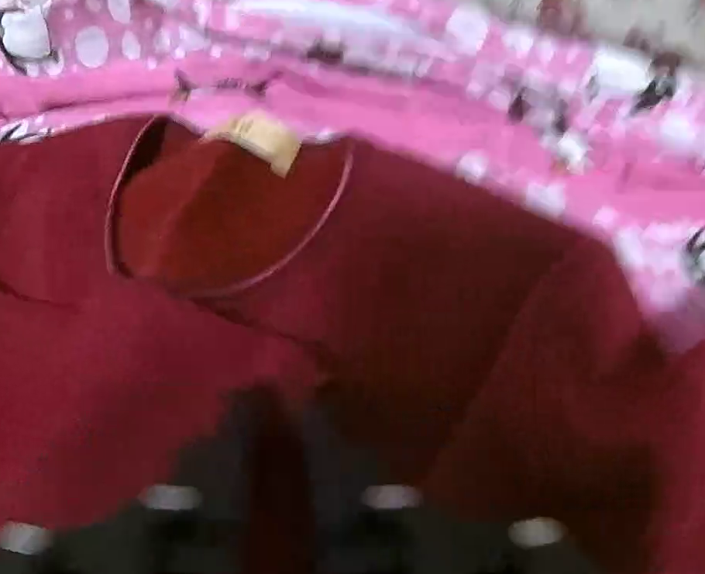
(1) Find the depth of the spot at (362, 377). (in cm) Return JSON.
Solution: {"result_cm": 12.6}
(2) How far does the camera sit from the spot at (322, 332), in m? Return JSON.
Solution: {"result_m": 0.138}
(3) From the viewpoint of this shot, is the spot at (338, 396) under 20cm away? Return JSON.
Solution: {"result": true}
